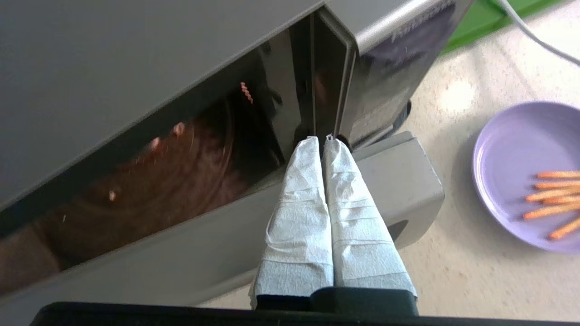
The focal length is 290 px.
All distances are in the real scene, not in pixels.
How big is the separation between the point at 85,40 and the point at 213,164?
242 mm

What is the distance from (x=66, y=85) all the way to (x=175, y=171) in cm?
24.8

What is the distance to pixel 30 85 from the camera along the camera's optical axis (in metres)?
0.146

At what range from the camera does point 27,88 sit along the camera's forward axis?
145 mm

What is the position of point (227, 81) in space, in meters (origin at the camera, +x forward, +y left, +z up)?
(0.153, 0.033, 0.043)

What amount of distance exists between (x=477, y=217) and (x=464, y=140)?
10.8 centimetres

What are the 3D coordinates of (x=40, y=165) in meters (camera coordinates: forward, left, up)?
(0.134, 0.116, -0.001)

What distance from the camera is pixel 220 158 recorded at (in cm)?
38.5

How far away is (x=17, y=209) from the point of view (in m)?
0.137

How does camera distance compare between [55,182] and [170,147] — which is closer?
[55,182]

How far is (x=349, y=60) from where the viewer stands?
14.8 centimetres

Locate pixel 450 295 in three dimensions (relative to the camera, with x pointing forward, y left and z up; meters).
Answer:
(0.367, -0.202, -0.167)

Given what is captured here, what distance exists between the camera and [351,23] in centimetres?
13.7

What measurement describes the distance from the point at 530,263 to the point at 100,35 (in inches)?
19.66

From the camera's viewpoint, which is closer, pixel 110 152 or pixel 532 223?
pixel 110 152

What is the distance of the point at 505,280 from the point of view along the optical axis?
367mm

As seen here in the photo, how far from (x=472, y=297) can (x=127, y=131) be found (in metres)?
0.424

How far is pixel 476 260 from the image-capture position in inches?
14.81

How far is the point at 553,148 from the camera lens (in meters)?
0.390

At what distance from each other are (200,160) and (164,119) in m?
0.244
